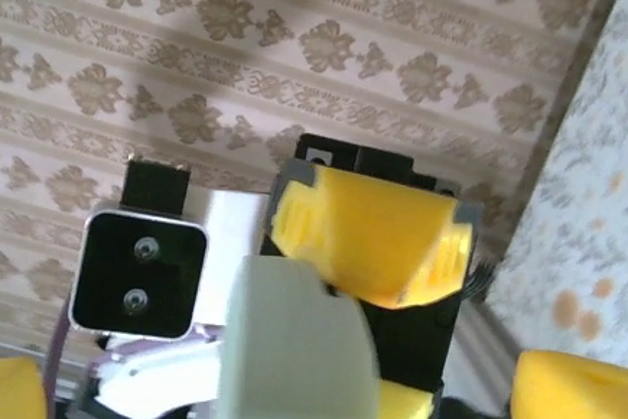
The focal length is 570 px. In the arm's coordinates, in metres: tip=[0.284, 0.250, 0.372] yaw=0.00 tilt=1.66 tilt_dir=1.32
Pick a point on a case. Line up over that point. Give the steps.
Case: at (289, 377)
Spot straight below the gripper: (278, 382)
Offset right in the picture ≈ 0.003 m
Offset up in the picture ≈ -0.004 m
Picture right, in the arm's axes = (cos(yaw), sin(yaw)) = (cos(0.00), sin(0.00)) = (1.000, 0.000)
Picture up, in the arm's axes = (-sin(yaw), cos(yaw)) = (0.000, 1.000)
Move = offset right × picture right + offset up × picture up = 0.003 × (1.000, 0.000) + (-0.004) × (0.000, 1.000) = (0.003, -0.004) m
Goal = tip + move = (0.284, 0.250) + (0.003, -0.004) = (0.287, 0.246) m
Length of the move = √(0.003² + (-0.004)²) = 0.005 m
Already lined up (within 0.02 m)? 0.005 < 0.02, so yes
